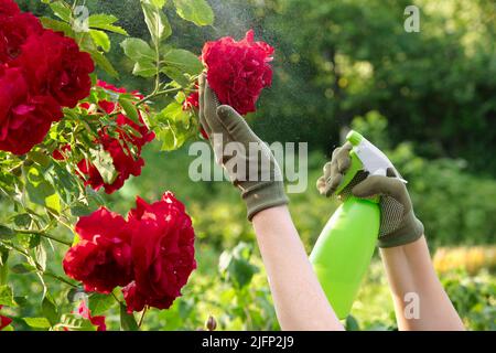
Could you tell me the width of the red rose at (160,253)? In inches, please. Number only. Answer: 3.2
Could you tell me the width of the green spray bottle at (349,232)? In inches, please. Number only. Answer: 3.3
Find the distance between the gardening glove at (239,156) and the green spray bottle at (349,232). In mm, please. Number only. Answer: 306
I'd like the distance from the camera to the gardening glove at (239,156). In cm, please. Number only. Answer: 175.7
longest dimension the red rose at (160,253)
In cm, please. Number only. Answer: 15.2
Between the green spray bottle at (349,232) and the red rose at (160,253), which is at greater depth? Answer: green spray bottle
